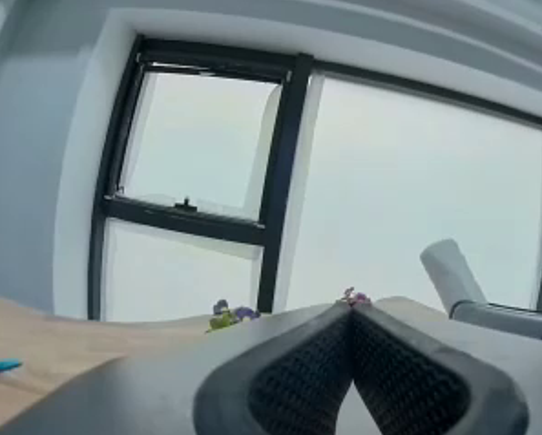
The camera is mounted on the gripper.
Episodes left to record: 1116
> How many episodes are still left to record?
1116 episodes
> Is the spot at pixel (533, 192) at a shallower depth than the white cylinder at (451, 275)?
nope
> distance the white cylinder at (451, 275) and the spot at pixel (524, 258)
Tell me briefly.
Approximately 169.4 cm.
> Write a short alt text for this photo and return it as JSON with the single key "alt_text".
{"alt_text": "Dark gripper fingers in front of a bright, black-framed window, with a small purple and green object behind them"}
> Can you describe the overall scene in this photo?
The view looks up past two dark, textured gripper fingers toward a large, bright window with black frames set in a pale wall. Along the bottom are a tan surface and a grey one, with a small purple and green object near the middle and a whitish cylindrical shape on the right.
> How far off is the spot at pixel (380, 53) from whoever took this picture? Tell me briefly.
98.7 cm from the camera.
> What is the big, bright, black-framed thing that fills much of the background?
It is a window.
> I need the actual distance from the spot at pixel (236, 198) to the spot at pixel (535, 75), not the on-screen one. Tell me briefly.
Estimated: 160.5 cm.
